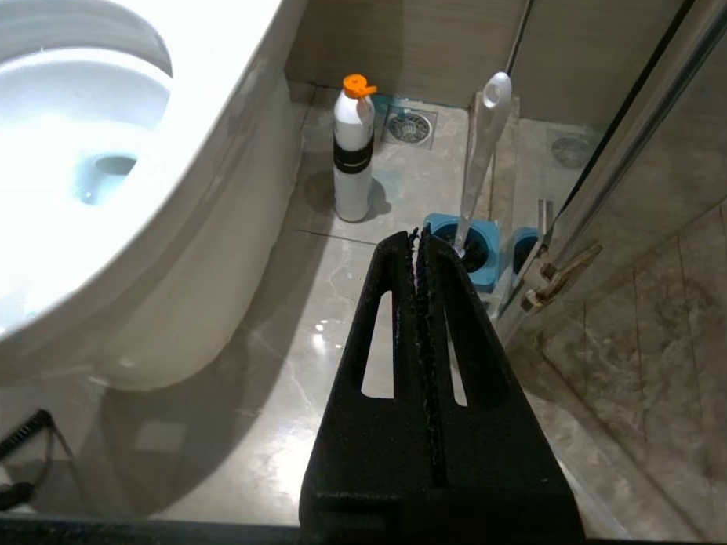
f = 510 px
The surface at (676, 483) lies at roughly 67.1cm from the camera.
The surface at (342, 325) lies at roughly 78.5cm from the camera.
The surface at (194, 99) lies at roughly 44.7cm from the camera.
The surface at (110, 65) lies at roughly 56.5cm from the camera.
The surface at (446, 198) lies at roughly 92.0cm from the camera.
